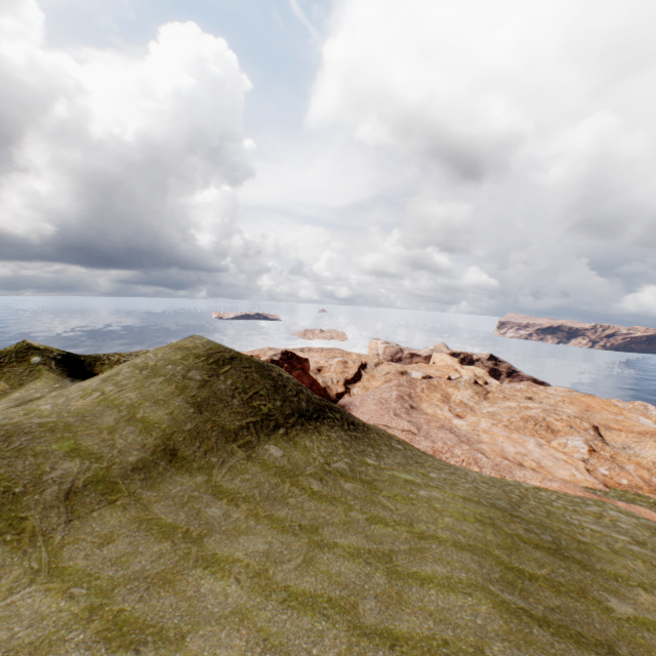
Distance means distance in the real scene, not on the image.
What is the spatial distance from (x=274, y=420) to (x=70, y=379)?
77.9ft

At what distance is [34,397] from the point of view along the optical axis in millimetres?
26156

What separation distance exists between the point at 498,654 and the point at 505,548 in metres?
6.95

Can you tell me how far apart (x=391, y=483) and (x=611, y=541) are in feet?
36.4

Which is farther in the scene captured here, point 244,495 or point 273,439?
point 273,439

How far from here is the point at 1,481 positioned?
12289mm

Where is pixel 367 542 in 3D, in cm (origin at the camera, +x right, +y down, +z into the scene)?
(148, 805, 1229)

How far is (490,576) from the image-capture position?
10656 mm

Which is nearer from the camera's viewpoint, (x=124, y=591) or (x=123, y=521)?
(x=124, y=591)

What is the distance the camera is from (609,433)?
3891cm

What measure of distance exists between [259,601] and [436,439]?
91.9ft

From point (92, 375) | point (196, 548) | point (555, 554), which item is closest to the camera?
point (196, 548)

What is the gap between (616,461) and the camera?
33000 mm

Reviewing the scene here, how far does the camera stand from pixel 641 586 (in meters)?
12.2

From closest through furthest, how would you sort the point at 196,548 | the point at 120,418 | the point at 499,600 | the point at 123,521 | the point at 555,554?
the point at 499,600 < the point at 196,548 < the point at 123,521 < the point at 555,554 < the point at 120,418

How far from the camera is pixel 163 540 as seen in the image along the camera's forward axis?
11383 mm

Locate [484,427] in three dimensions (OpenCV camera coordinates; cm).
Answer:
(1812, 1159, 3803)

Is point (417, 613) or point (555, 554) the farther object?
point (555, 554)

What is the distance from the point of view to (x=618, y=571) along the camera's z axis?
43.2ft

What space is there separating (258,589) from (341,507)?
6.13 metres

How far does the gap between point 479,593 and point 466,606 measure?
2.80 feet

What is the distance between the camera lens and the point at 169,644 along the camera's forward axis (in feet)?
24.4

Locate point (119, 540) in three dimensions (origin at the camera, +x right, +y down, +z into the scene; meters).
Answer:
(-7.11, 7.25, 11.18)
